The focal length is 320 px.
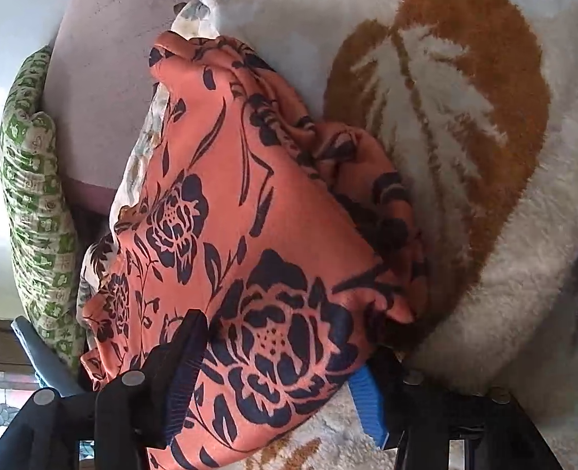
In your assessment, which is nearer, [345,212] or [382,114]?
[345,212]

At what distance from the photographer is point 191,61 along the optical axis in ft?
0.531

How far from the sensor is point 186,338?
10.0 cm

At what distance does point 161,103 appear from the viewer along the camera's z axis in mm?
328

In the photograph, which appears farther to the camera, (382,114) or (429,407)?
(382,114)

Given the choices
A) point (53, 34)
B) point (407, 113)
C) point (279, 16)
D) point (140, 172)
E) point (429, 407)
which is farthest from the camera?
point (53, 34)

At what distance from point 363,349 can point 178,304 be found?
4.69 inches

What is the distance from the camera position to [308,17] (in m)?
0.158

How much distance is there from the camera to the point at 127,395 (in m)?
0.067

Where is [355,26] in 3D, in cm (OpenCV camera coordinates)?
(3.5, -10.5, 13.3)

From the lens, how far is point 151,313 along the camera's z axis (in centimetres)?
20.7

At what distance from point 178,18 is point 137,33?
0.109m

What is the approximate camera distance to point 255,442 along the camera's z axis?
114 mm

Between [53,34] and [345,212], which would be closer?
[345,212]

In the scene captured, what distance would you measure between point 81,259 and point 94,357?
238 millimetres

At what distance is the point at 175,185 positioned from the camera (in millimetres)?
176

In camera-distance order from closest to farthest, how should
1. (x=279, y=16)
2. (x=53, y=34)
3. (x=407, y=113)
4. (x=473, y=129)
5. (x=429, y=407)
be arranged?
(x=429, y=407)
(x=473, y=129)
(x=407, y=113)
(x=279, y=16)
(x=53, y=34)

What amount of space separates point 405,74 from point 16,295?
1452mm

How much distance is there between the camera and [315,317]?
0.299 ft

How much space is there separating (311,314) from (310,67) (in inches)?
5.17

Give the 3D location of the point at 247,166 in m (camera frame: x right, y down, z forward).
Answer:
(-0.016, -0.027, 0.121)

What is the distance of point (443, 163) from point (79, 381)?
2.586 feet

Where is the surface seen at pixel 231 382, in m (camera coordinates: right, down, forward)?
(-0.022, 0.060, 0.117)
